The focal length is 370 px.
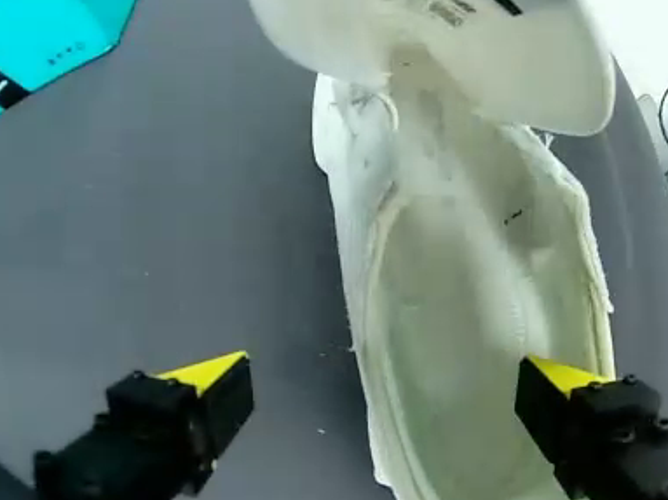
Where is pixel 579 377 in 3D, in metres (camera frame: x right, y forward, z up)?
(0.065, 0.079, -0.036)

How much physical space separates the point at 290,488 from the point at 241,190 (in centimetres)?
16.8

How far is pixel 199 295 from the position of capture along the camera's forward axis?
195 millimetres

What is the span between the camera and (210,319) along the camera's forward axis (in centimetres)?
19.1

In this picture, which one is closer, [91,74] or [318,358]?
[318,358]

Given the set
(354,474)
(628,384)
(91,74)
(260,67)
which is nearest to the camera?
(628,384)

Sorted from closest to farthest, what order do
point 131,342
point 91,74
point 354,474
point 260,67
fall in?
1. point 354,474
2. point 131,342
3. point 260,67
4. point 91,74

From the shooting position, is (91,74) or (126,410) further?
(91,74)

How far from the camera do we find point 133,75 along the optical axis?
238 millimetres

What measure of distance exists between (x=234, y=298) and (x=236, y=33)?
0.620ft

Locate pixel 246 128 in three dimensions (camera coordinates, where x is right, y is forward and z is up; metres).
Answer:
(-0.055, 0.212, 0.073)

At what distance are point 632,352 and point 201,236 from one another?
0.261 metres

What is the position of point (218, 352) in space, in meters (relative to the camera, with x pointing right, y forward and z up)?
(-0.063, 0.187, -0.055)

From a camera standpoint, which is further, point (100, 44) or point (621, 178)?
point (100, 44)

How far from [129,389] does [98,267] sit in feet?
0.579

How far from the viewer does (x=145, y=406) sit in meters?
0.066

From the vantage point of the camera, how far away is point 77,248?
0.213 metres

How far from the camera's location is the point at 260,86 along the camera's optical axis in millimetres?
218

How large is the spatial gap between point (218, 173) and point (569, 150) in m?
0.213

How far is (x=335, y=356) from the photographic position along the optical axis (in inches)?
7.06

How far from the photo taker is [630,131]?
18.1 cm

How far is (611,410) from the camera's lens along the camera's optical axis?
5.8 cm

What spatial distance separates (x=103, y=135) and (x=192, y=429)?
0.247 metres
